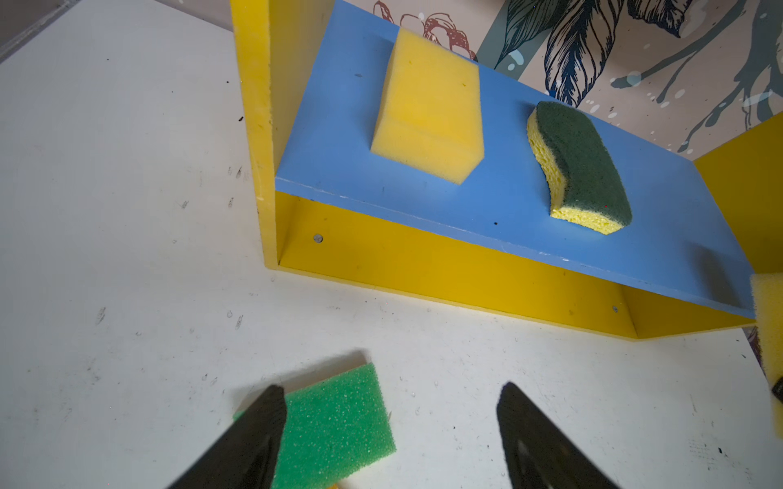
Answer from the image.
Does aligning the hand with the green-topped sponge at pixel (572, 155) involve moving right?
Yep
If the gripper moves 16 cm in the direction it points, is it still short of the green sponge at pixel (338, 430), or not?
Nope
How far forward is the green-topped sponge at pixel (572, 155), measured from the fingertips along where the gripper points, in cm? Roughly is fine.
17 cm
Before grasping the blue board at pixel (675, 255), does the gripper need to go left?
Nope
